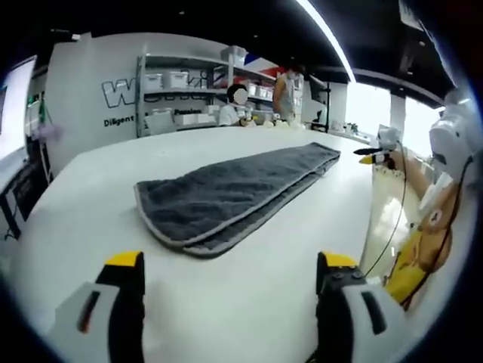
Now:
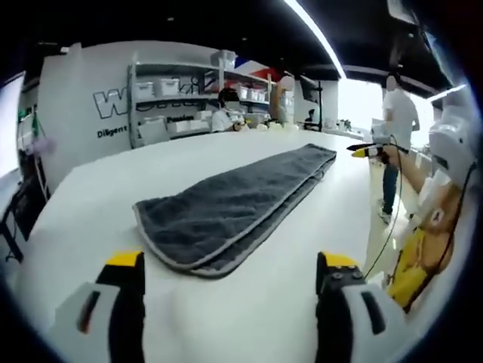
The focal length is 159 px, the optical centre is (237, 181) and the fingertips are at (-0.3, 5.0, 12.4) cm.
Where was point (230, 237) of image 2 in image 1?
[226, 219]
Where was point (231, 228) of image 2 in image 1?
[227, 211]
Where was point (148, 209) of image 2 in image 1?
[149, 190]
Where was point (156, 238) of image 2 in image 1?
[153, 216]
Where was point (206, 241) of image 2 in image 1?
[201, 221]
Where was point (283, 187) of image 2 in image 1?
[283, 178]
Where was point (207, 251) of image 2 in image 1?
[201, 230]
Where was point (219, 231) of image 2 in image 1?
[215, 213]
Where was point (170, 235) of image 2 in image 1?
[166, 214]
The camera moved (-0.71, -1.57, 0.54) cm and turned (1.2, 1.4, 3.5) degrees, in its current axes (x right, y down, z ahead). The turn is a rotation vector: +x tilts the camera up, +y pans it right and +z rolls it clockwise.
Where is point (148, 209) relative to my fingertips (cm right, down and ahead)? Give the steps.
In image 1: (149, 190)
Lens distortion: too large to triangulate
Estimated depth ~ 20.5 cm
Right of the camera ~ -13.2 cm
Down from the camera ~ 4.1 cm
Offset = (right, down, depth) - fingertips = (-13.2, 4.1, 20.5) - (-0.3, 5.0, 12.4) = (-12.9, -0.9, 8.1) cm
If I closed now, would that point be between the fingertips? no
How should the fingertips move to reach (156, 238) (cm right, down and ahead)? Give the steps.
In image 1: (153, 216)
Lens distortion: too large to triangulate
Estimated depth ~ 16.9 cm
Right of the camera ~ -10.1 cm
Down from the camera ~ 7.1 cm
Offset = (right, down, depth) - fingertips = (-10.1, 7.1, 16.9) - (-0.3, 5.0, 12.4) = (-9.8, 2.1, 4.5) cm
If I closed now, would that point be between the fingertips? no
